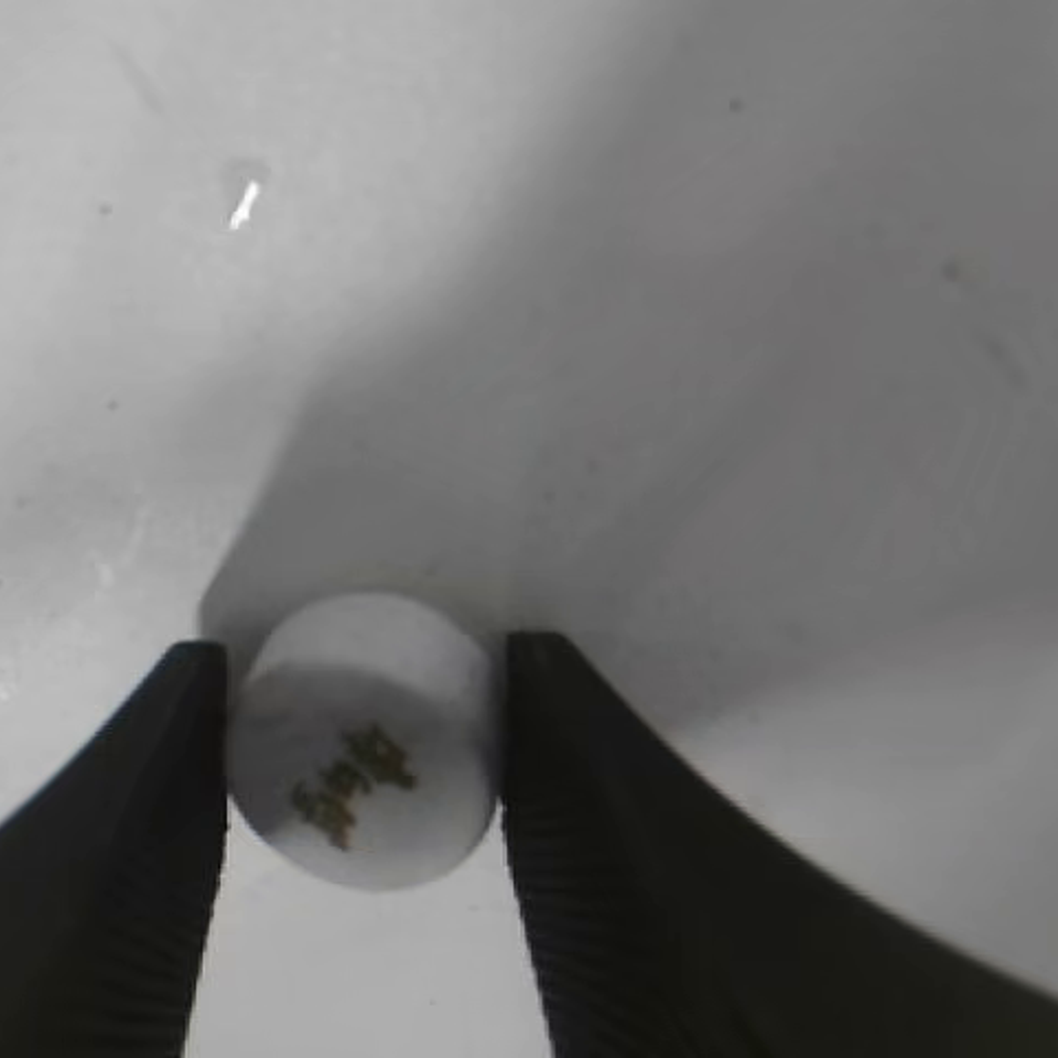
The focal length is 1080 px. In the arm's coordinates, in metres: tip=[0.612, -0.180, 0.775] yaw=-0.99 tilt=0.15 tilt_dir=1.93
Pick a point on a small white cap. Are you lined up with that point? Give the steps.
Small white cap: pixel (366, 768)
Going straight down, the gripper lands at: (371, 716)
Error right in the image ≈ 0.001 m
Error up in the image ≈ 0.004 m
Image right, in the arm's axes = (cos(yaw), sin(yaw)) = (cos(-0.99), sin(-0.99)) = (0.549, -0.836)
Image up, in the arm's axes = (-sin(yaw), cos(yaw)) = (0.836, 0.549)
Move = error right × image right + error up × image up = 0.001 × (0.549, -0.836) + 0.004 × (0.836, 0.549) = (0.004, 0.001) m
Target = tip + move = (0.612, -0.180) + (0.004, 0.001) = (0.616, -0.179) m
Distance to move = √(0.004² + 0.001²) = 0.004 m
Lined up (within 0.02 m)? 0.004 < 0.02, so yes
